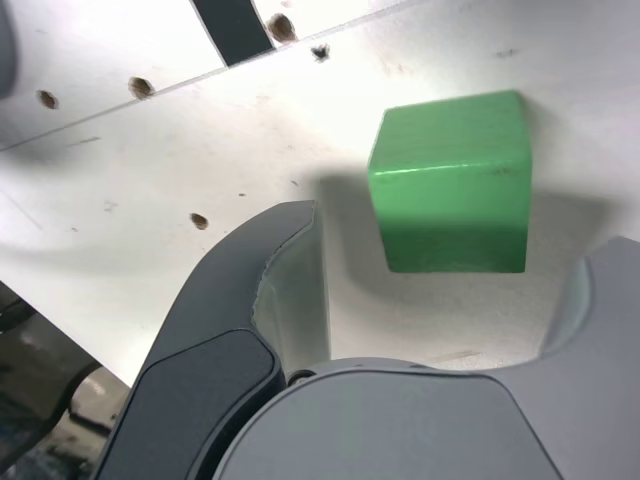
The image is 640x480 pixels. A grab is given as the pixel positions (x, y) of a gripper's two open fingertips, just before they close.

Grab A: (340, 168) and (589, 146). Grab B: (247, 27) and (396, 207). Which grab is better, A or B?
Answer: A

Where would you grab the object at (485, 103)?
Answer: [[360, 175], [560, 156]]

